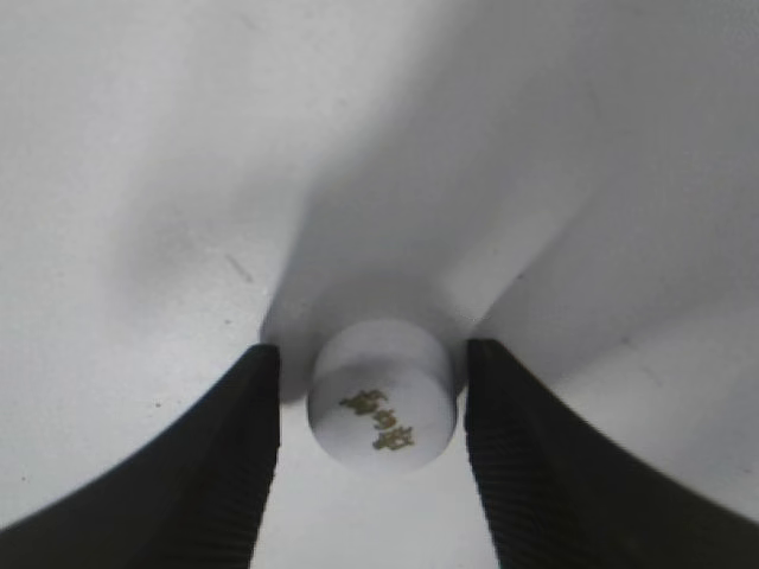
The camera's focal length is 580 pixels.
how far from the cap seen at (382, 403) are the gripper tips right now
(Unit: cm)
1.9 cm, roughly.

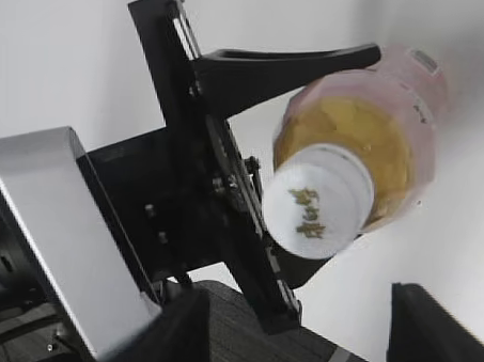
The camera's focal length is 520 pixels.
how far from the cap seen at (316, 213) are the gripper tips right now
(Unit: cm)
5.3 cm, roughly.

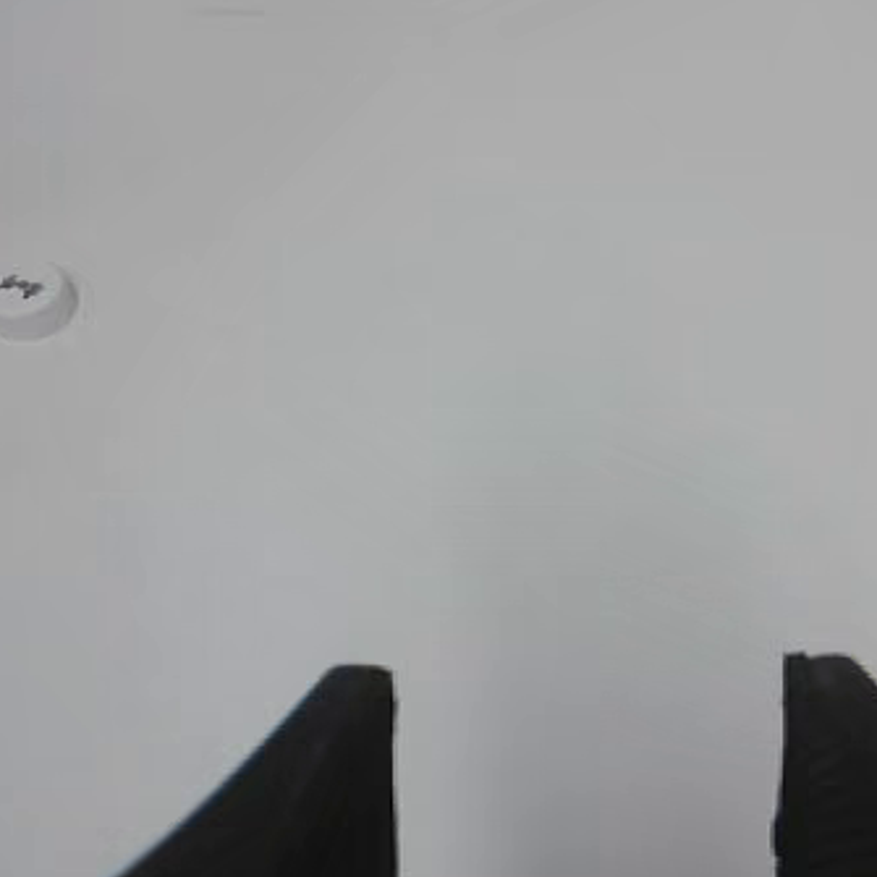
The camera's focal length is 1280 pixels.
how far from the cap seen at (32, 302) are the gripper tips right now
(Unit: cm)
38.7 cm, roughly.

